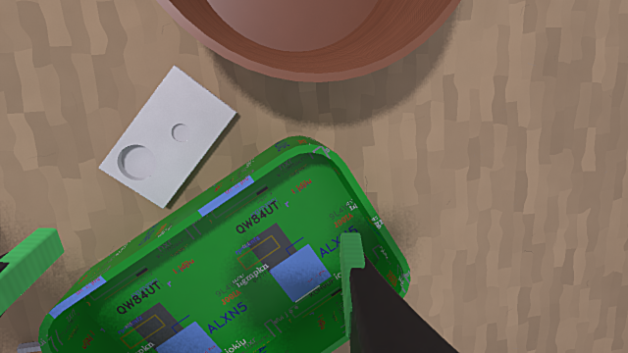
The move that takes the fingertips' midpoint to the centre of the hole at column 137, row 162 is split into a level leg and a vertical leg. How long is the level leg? approximately 7 cm
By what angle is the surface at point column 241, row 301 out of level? approximately 0 deg
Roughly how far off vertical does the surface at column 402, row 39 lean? approximately 10 deg
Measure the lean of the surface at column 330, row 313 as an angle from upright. approximately 0 deg
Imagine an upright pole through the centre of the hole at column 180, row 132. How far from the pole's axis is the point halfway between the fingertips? approximately 4 cm
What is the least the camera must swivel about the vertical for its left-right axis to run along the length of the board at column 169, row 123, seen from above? approximately 51 deg
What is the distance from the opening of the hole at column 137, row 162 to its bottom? approximately 1 cm
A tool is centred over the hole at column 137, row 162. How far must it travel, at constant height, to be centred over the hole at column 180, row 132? approximately 4 cm
